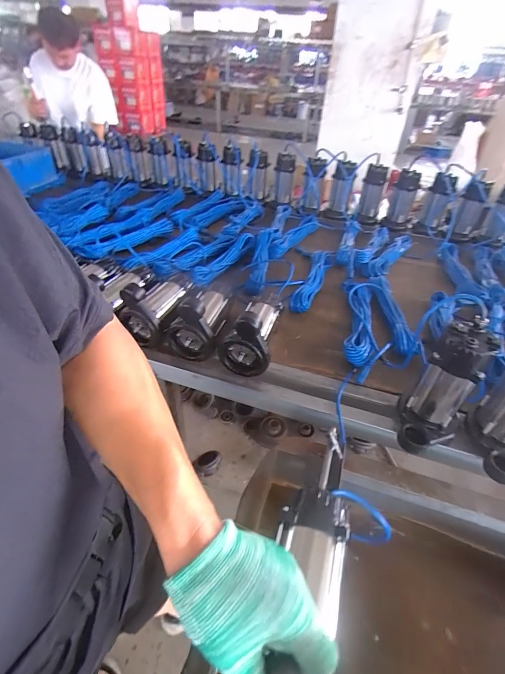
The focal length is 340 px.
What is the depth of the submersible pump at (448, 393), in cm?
63.4
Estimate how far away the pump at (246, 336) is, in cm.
83.2
